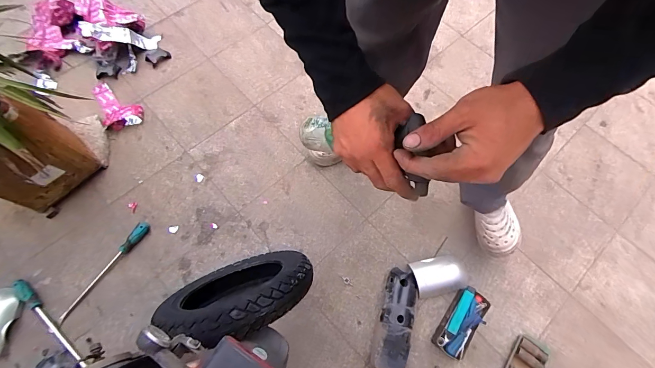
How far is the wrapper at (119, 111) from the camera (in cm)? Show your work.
Opposite edges: (92, 92), (141, 123)
Physical size across the view ≈ 21.5 cm
Size in the image = √((141 − 92)² + (123 − 92)²) = 58 px
Focal length ≈ 320 px
Distance = focal length × physical size / size in the image = 320 × 21.5 / 58 = 118.6 cm
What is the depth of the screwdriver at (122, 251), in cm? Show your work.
Opposite edges: (148, 223), (58, 319)
Physical size across the view ≈ 38.8 cm
Size in the image = √((148 − 58)² + (319 − 223)²) = 132 px
Distance = focal length × physical size / size in the image = 320 × 38.8 / 132 = 94.1 cm
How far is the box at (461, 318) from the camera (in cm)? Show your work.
Opposite edges: (480, 293), (445, 353)
Physical size across the view ≈ 20.1 cm
Size in the image = √((480 − 445)² + (353 − 293)²) = 69 px
Distance = focal length × physical size / size in the image = 320 × 20.1 / 69 = 93.2 cm
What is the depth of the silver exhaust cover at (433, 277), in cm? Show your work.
Opposite edges: (416, 284), (464, 270)
Physical size across the view ≈ 15.4 cm
Size in the image = √((464 − 416)² + (284 − 270)²) = 50 px
Distance = focal length × physical size / size in the image = 320 × 15.4 / 50 = 98.6 cm
